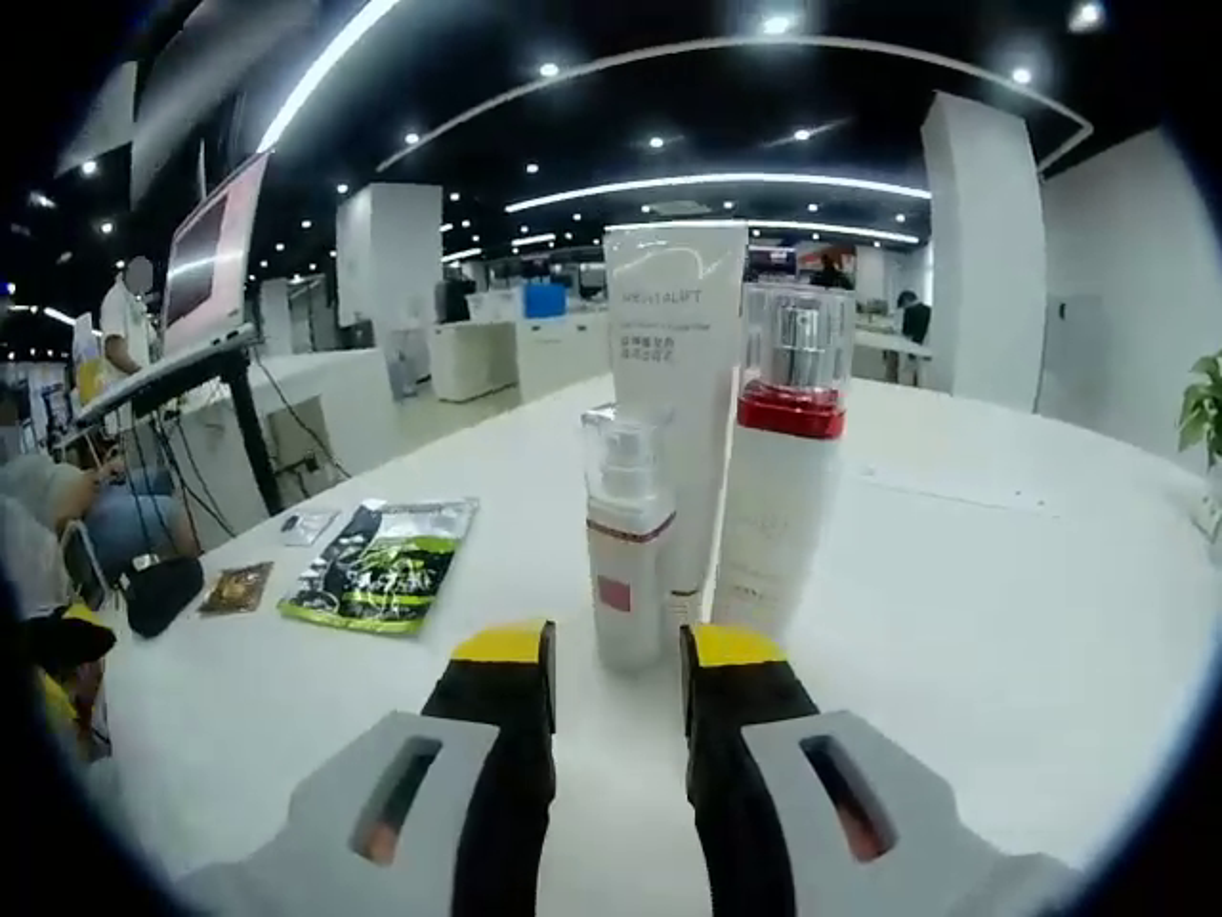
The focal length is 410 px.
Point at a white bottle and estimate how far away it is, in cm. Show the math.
Pixel: (631, 507)
Edges: (589, 539), (667, 536)
Size in the image = √((667 − 589)² + (539 − 536)²) = 78 px
True size ≈ 2.8 cm
Distance = focal length × true size ÷ size in the image = 410 × 2.8 ÷ 78 = 14.7 cm
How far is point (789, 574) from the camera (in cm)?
13.6
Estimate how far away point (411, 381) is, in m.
3.95
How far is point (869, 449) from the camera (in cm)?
42.5
